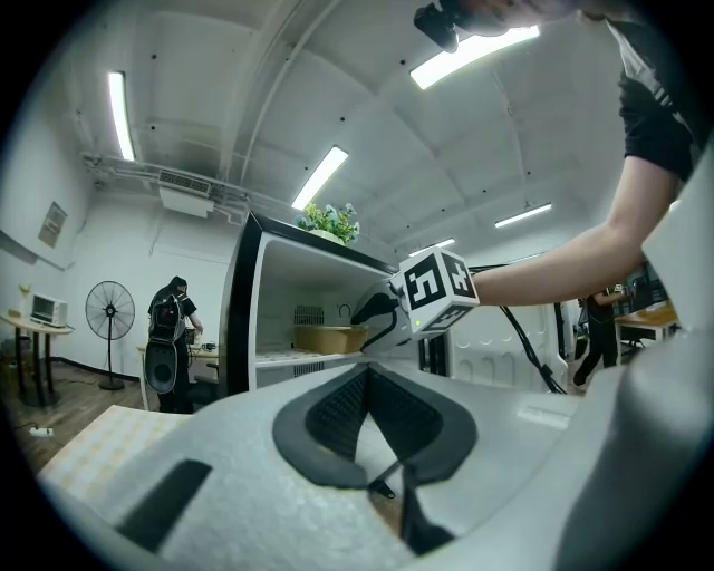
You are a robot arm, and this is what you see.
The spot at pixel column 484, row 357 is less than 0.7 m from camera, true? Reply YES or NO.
YES

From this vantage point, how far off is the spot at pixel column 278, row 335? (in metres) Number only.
0.362

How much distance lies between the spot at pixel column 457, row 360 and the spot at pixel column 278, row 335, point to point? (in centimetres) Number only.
43.5

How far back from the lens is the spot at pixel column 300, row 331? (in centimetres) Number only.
36.1

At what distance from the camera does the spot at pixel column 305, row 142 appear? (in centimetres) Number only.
206.6

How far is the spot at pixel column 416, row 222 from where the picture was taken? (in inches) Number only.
170.2

